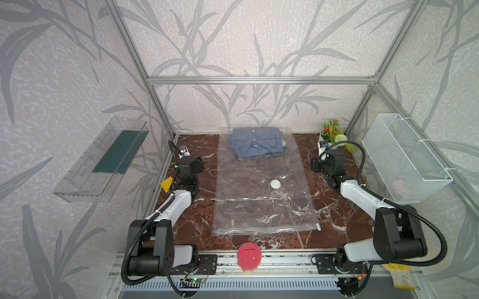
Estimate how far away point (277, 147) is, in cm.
111.3
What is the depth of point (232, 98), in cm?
107.0
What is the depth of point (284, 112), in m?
1.153
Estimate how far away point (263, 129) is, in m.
1.194
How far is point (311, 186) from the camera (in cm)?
98.7
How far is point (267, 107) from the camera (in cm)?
112.0
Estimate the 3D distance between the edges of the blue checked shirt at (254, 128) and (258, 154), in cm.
19.9
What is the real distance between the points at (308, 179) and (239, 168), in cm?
39.2
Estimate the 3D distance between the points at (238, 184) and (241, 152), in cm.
20.5
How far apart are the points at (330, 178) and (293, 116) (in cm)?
58.7
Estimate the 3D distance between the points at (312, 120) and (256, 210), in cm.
68.4
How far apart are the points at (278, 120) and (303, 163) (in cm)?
32.6
